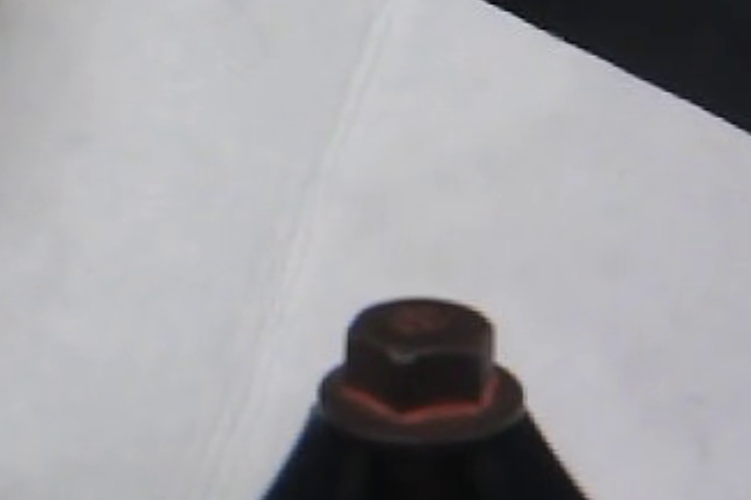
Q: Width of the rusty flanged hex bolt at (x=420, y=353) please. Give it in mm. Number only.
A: 15
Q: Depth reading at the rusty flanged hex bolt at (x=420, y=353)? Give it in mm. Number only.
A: 108
